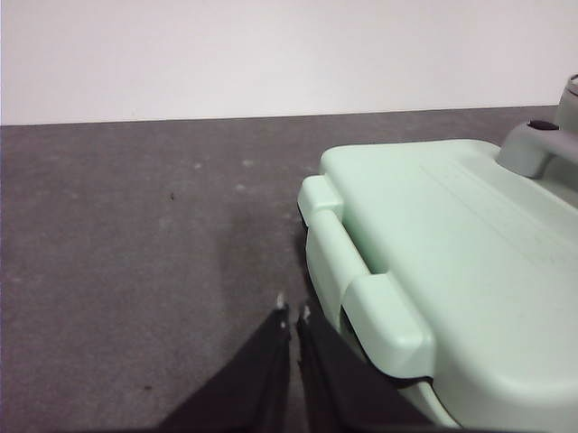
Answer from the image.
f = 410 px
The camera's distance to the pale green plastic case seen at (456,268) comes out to 8.2 inches.
